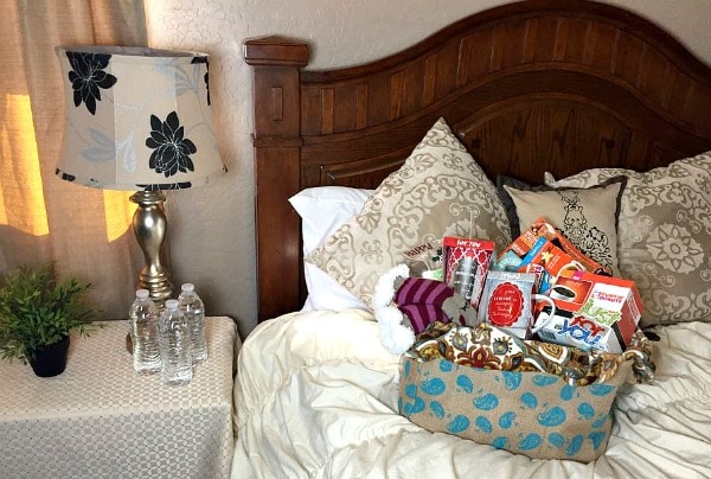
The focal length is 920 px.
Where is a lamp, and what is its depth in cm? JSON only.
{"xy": [139, 135], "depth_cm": 184.0}
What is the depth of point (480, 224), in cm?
210.9
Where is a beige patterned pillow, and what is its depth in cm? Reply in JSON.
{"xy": [414, 214], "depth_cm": 208.1}
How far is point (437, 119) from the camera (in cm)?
230.1
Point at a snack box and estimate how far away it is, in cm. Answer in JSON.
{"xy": [593, 312], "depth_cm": 174.5}
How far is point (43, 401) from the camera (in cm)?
189.3
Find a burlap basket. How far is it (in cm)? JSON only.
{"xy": [510, 408], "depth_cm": 166.5}
